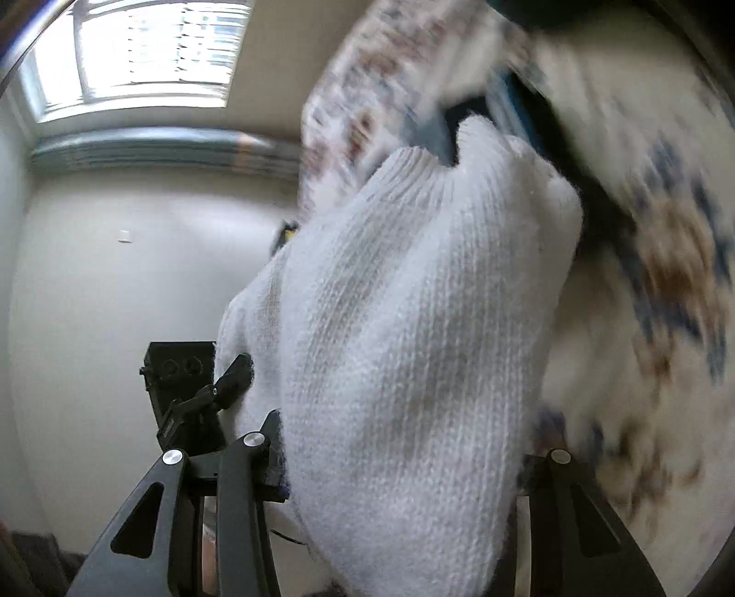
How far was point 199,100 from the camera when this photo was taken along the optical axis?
4.028 feet

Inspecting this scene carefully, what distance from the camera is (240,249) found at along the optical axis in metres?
1.907

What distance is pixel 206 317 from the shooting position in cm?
174.2

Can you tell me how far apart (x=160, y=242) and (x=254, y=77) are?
4.382ft

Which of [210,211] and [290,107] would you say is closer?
[290,107]

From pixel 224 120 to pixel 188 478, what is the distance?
6.907ft

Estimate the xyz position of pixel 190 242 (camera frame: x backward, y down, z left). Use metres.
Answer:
(-1.743, -0.481, 1.355)

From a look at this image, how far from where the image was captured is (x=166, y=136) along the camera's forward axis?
1.309 metres

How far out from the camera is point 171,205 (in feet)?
5.522

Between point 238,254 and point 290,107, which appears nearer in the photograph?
point 290,107

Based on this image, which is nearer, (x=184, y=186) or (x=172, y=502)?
(x=172, y=502)

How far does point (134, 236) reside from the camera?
1.514 metres

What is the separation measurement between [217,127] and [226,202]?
2.018 ft

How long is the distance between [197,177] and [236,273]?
922 millimetres

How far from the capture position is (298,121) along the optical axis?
144.2 cm

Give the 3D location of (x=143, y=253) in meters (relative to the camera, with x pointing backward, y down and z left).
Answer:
(-1.549, -0.402, 1.700)

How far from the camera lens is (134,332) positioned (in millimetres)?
1452
